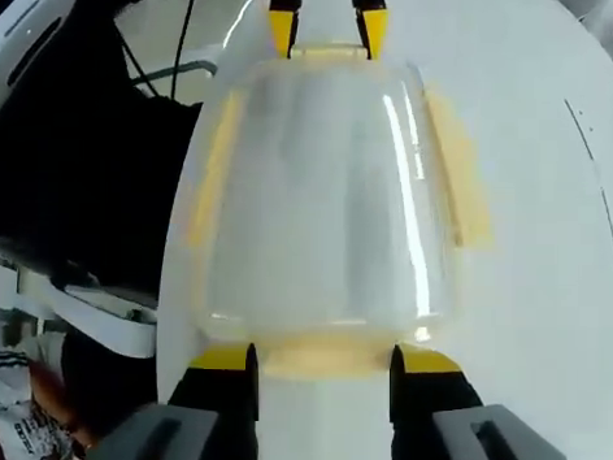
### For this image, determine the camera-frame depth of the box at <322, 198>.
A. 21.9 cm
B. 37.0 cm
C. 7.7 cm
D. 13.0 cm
A

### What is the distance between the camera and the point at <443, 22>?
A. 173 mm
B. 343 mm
B

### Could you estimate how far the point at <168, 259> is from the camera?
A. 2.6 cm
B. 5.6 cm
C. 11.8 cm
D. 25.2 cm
D

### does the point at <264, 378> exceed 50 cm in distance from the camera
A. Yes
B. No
B

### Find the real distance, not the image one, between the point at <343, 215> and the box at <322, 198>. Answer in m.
0.022 m

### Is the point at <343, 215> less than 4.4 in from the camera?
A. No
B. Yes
A

